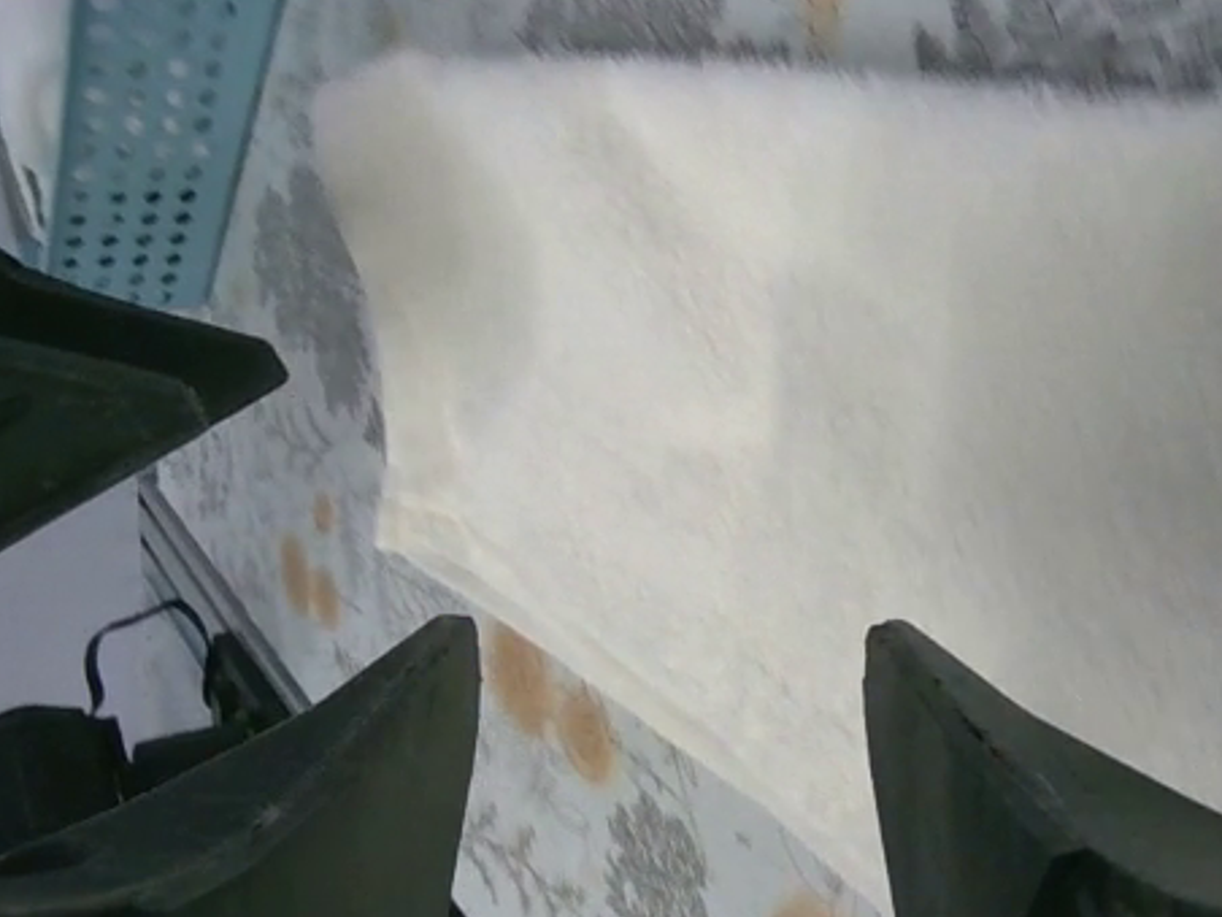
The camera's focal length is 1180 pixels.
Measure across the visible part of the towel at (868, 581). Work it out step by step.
Actual size ≈ 16.5 cm
Edge pixels: (849, 883), (902, 79)
Apparent size = √((902 − 849)² + (883 − 79)²) = 806 px
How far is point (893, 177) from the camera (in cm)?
22.0
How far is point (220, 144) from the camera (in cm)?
53.2
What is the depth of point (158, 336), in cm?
30.4
